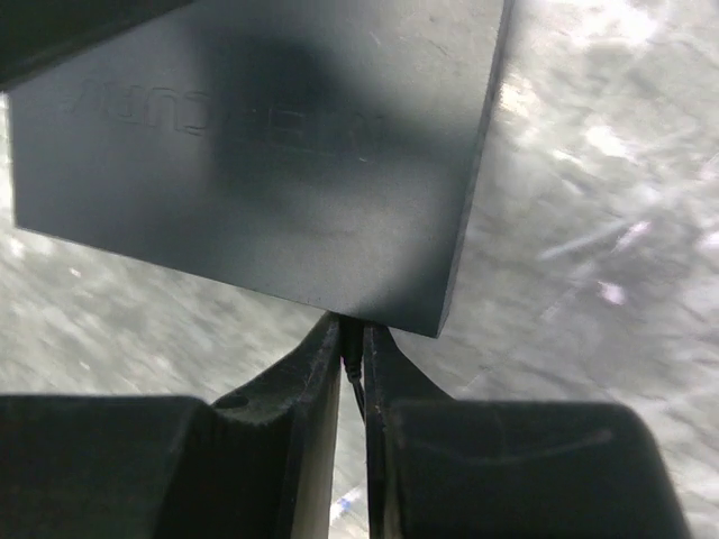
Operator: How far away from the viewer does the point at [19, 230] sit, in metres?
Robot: Around 0.196 m.
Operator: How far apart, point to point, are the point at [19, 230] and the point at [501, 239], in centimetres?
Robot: ~20.7 cm
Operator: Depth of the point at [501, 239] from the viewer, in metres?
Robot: Around 0.133 m.
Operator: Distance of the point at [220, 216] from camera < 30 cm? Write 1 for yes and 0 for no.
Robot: 1
